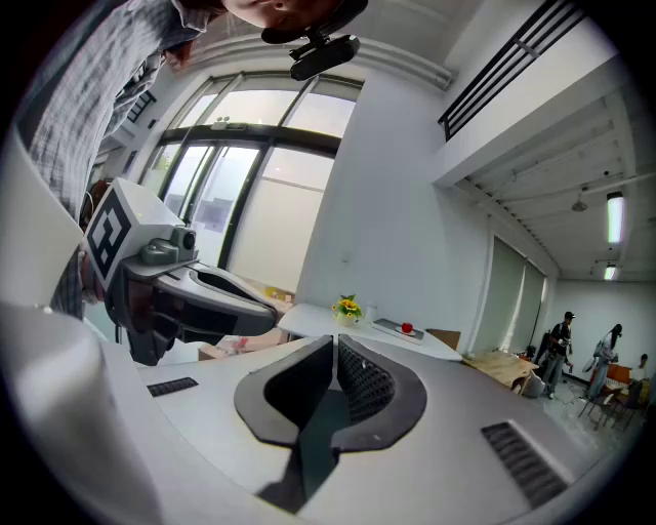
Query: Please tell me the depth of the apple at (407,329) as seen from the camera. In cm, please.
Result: Somewhere near 101.1cm.
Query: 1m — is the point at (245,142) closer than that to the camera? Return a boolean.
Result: False
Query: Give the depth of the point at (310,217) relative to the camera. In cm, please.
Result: I'd estimate 170.2cm.
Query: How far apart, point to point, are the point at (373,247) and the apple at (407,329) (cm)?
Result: Roughly 78.4cm.
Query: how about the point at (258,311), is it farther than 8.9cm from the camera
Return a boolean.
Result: True
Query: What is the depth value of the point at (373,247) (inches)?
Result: Around 57.2in.
